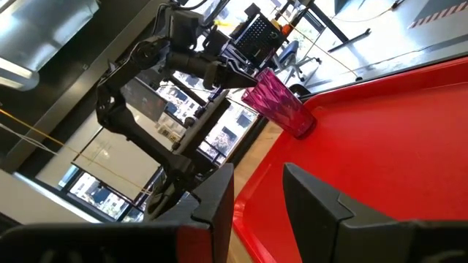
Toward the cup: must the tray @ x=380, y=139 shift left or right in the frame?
Left.
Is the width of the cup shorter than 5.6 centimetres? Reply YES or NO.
NO.
